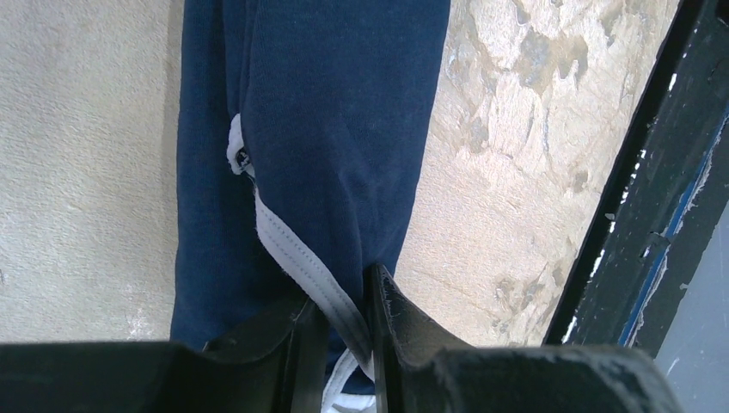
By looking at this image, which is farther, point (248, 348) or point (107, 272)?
point (107, 272)

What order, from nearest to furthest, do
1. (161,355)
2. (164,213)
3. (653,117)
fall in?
(161,355), (164,213), (653,117)

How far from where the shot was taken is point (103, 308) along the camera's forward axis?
0.122 m

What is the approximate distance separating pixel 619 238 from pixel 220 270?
0.234 meters

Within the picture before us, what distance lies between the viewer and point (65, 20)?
0.329 feet

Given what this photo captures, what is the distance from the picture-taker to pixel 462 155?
0.168 metres

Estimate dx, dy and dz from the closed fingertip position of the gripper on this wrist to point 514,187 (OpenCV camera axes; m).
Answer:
(0.081, -0.035, 0.039)

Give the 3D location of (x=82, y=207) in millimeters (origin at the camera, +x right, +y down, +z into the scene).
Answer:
(-88, 0, 112)

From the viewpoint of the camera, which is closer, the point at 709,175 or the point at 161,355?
the point at 161,355

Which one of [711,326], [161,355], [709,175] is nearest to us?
[161,355]

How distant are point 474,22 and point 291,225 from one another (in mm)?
115

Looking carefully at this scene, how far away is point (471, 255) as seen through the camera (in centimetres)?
18.6

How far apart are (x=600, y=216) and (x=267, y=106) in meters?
0.211

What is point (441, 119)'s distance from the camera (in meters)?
0.159

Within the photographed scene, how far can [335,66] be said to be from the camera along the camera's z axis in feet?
0.344

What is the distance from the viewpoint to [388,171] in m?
0.123

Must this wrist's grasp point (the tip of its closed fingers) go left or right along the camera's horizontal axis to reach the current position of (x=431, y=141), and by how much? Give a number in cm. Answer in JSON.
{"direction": "right", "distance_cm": 3.4}

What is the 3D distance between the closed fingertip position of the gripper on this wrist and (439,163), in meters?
0.061

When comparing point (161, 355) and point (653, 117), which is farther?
point (653, 117)

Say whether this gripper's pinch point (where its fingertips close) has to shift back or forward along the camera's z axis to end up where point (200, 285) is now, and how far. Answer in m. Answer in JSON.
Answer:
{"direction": "back", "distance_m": 0.032}

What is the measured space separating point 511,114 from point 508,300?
102 millimetres

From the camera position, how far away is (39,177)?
0.349 ft

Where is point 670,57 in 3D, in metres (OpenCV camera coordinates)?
(0.173, -0.087, 0.212)

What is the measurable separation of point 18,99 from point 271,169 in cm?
7.1

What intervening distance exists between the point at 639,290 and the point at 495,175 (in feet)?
0.524

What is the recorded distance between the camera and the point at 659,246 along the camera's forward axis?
0.248m

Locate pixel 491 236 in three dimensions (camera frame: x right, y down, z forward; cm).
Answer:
(6.2, 1.4, 18.9)
